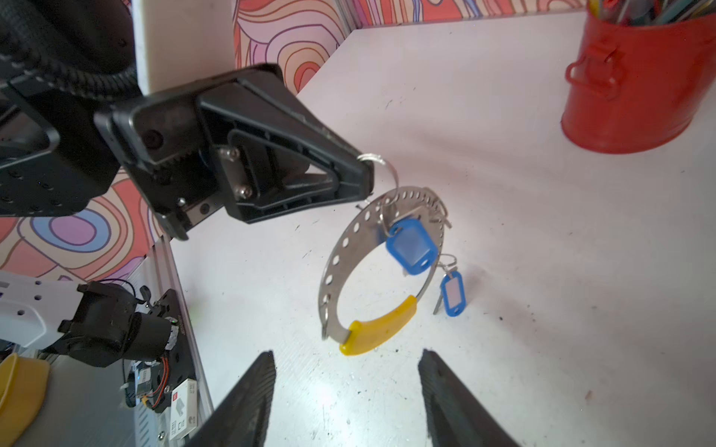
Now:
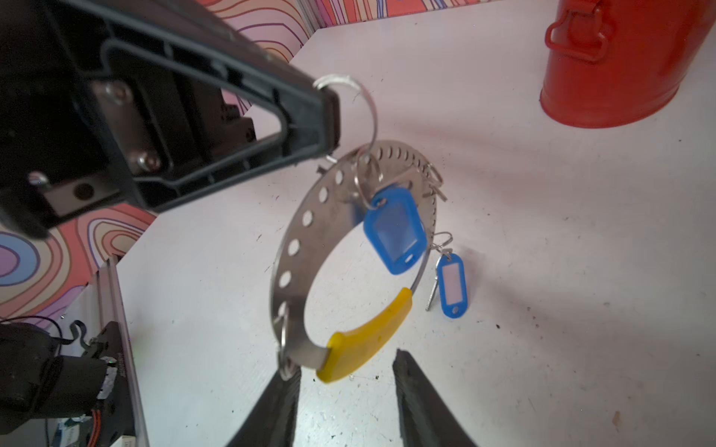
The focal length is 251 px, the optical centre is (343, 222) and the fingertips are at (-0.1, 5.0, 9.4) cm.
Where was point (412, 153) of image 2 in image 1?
[423, 192]
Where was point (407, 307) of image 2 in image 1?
[412, 310]
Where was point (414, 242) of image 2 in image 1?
[426, 252]
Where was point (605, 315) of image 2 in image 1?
[590, 318]
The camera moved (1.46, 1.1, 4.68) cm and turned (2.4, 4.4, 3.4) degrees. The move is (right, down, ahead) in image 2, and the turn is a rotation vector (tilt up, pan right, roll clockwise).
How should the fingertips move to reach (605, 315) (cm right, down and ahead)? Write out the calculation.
Match in image 1: (590, 318)
Lens distortion: small
Without the rotation = (590, 318) rotated by (-2.4, -4.4, -3.4) degrees = (563, 310)
Parallax in x = 563 - 605 = -42 px
Pixels from centre = 563 - 343 = 220 px
Depth = (focal length * move right - pixels from centre * move ahead) / parallax = (251 * 1.46 - 220 * 4.68) / (-42) = (366.46 - 1029.6) / (-42) = -663.14 / (-42) = 15.8 cm
Right of the camera ~ 16.6 cm
Down from the camera ~ 5.5 cm
Offset = (right, down, depth) - fingertips = (16.6, 5.5, 15.8) - (-0.1, 5.0, 9.4) = (16.7, 0.5, 6.4) cm
Between the fingers? no
